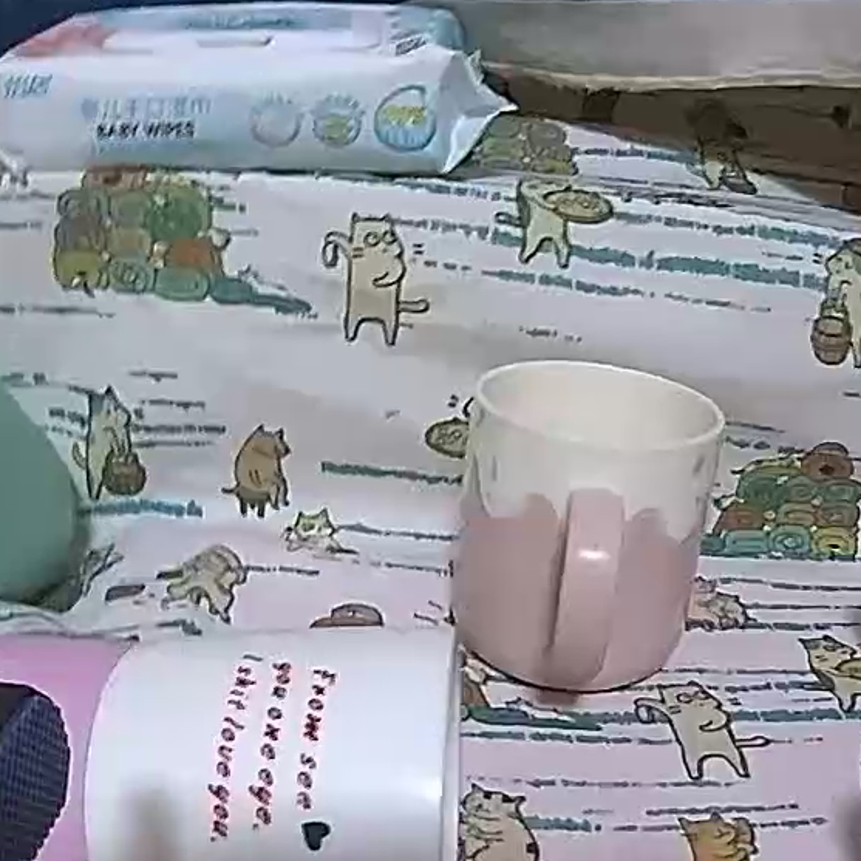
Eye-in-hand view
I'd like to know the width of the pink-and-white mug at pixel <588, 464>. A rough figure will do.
8cm

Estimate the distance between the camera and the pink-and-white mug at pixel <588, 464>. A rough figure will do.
27cm

